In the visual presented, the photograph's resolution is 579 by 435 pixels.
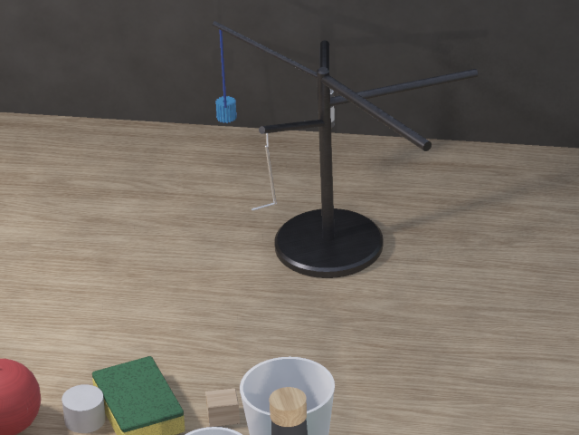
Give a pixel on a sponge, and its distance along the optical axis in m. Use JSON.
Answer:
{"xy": [139, 399], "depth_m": 2.218}

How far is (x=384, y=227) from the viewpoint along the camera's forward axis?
8.205 ft

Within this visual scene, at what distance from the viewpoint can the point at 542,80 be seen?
8.453 feet

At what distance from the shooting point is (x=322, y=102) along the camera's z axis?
92.73 inches

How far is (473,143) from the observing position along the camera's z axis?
2638 mm

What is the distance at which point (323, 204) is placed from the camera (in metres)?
2.432

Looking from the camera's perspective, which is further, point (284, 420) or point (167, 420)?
point (167, 420)

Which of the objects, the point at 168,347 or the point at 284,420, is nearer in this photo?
the point at 284,420

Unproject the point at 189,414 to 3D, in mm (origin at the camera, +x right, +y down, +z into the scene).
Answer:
(-102, 201, 2239)

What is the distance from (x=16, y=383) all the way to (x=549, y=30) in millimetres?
774

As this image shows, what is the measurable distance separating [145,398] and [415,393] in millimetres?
278

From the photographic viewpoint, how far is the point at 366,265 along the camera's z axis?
95.67 inches

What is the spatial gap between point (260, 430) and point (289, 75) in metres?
0.668

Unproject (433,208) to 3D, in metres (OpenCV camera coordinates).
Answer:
(0.166, -0.010, 2.527)

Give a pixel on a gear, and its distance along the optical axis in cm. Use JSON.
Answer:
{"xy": [226, 111], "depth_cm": 241.4}

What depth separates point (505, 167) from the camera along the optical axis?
8.507 feet

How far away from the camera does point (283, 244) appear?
2456mm

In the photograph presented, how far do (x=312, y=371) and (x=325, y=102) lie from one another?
1.173 ft

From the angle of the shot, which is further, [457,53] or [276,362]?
[457,53]
